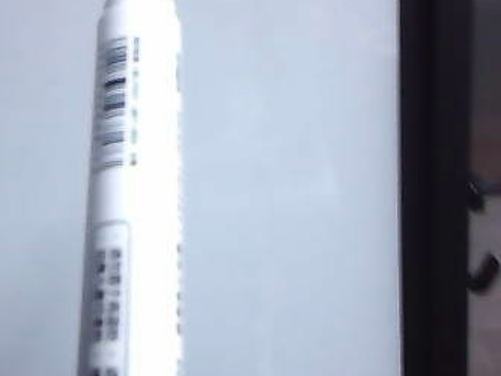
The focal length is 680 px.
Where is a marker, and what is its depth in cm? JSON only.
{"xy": [131, 348], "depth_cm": 9.3}
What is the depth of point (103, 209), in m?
0.102
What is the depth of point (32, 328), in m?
0.466
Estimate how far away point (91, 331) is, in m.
0.096
